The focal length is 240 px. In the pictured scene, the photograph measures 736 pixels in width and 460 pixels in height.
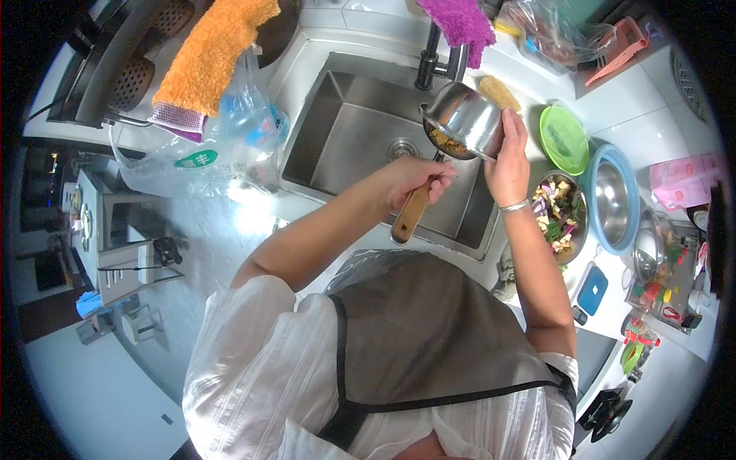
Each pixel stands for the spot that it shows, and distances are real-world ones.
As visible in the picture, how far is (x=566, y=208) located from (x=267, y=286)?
2.239ft

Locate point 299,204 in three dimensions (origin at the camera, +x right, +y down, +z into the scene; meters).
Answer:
(-0.176, -0.092, 0.595)

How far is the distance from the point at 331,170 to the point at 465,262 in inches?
21.36

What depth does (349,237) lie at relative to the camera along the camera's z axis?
328 millimetres

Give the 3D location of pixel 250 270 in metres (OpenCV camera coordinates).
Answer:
(-0.169, 0.044, 0.308)

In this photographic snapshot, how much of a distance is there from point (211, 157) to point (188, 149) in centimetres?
5.3

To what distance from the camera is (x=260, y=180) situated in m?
0.524

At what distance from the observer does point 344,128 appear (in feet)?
2.558

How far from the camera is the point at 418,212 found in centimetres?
30.3

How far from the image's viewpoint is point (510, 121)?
0.266 metres

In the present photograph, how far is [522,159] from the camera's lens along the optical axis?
29.3 cm

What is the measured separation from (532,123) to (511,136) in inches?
16.30

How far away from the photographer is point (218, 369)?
5.43 inches

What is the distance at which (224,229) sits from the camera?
156.9 cm

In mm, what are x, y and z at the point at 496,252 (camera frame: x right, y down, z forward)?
(344, 33, 558)

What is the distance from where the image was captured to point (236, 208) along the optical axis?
1541 millimetres
